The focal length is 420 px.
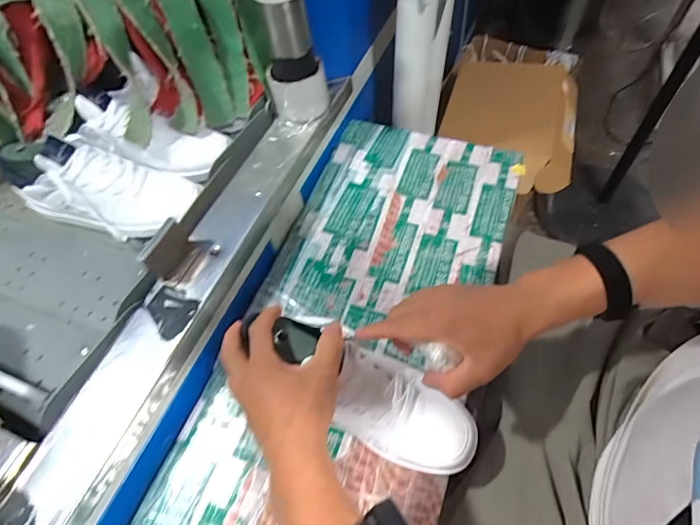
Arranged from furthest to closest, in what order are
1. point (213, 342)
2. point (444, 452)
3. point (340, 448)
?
point (213, 342) > point (340, 448) > point (444, 452)

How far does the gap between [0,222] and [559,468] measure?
2.877 ft

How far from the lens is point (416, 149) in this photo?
0.744 meters

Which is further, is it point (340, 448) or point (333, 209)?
point (333, 209)

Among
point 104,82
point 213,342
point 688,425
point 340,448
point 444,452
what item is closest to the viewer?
point 688,425

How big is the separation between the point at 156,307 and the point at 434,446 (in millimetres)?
367

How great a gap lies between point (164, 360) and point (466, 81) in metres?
1.037

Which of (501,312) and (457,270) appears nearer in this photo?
(501,312)

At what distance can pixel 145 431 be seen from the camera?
48.9cm

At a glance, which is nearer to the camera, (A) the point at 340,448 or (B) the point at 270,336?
(B) the point at 270,336

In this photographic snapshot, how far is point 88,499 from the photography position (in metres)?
0.454

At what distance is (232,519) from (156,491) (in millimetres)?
98

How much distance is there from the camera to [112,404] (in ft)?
1.611

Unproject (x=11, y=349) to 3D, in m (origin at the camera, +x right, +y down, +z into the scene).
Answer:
(-0.462, 0.119, 0.604)

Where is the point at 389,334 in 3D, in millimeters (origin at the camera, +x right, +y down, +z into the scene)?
(40, 72, 423)

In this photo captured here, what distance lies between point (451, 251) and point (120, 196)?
19.09 inches

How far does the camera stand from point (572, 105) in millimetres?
1033

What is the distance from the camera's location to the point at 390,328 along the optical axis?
0.423 meters

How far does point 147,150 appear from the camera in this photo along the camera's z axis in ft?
2.150

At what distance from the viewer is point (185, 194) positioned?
2.149 feet

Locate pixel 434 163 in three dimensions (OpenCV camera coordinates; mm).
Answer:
(147, -170, 719)

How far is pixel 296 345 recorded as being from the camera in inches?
17.57

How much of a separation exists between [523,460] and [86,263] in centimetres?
66.1
